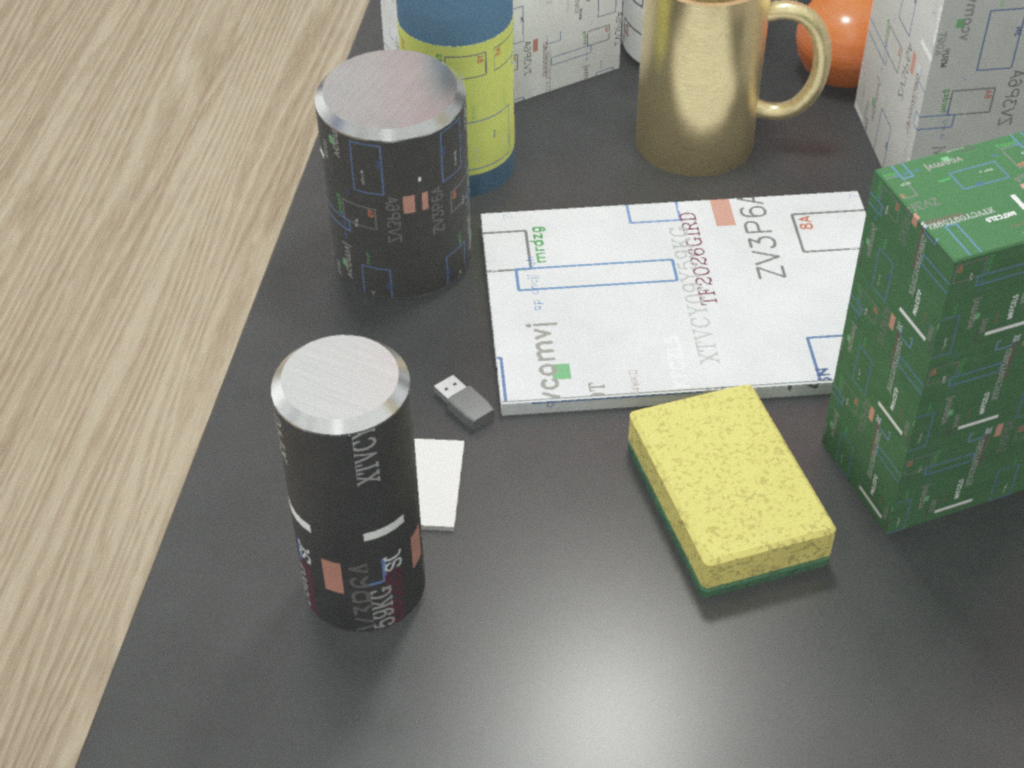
* **the USB stick seen at (465, 402) camera depth:** 0.77 m.
* **the spot at (322, 64) camera depth:** 2.32 m.
* **the can seen at (396, 172) camera depth:** 0.77 m.
* **the sponge seen at (729, 490) camera depth:** 0.71 m.
* **the spot at (731, 353) camera depth:** 0.79 m.
* **the spot at (105, 58) camera depth:** 2.33 m.
* **nearest pick (the spot at (923, 494), the spot at (491, 244)):** The spot at (923, 494).
